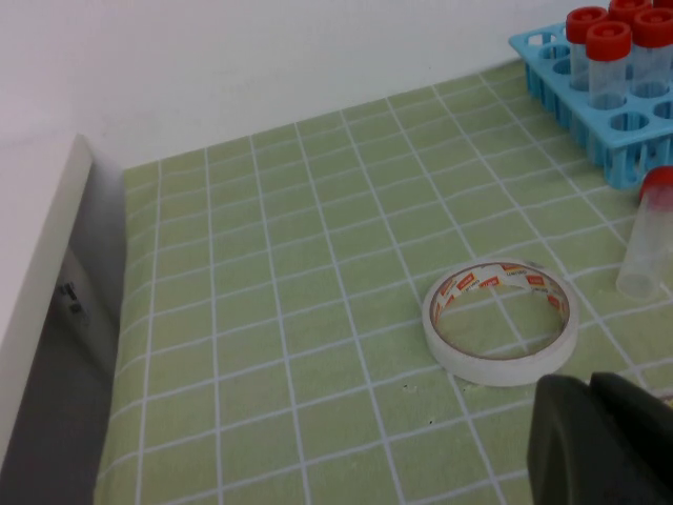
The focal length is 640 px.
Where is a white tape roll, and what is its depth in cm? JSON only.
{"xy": [529, 276], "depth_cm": 43.4}
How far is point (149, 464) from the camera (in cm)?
39.2
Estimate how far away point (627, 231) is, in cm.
46.9
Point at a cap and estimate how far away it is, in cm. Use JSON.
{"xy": [608, 37], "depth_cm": 46.4}
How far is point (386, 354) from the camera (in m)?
0.42
